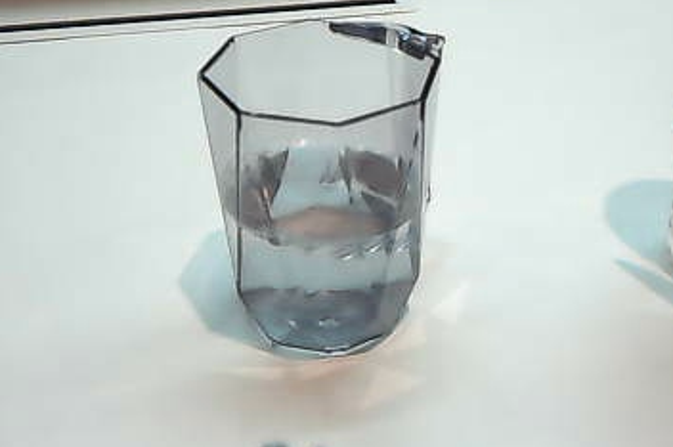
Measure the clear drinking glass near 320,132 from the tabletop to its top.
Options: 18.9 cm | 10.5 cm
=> 10.5 cm
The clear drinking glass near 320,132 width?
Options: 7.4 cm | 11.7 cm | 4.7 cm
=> 7.4 cm
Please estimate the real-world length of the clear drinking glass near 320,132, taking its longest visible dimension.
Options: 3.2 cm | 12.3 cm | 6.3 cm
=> 12.3 cm
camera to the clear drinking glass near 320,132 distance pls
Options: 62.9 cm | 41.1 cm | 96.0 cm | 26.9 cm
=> 26.9 cm
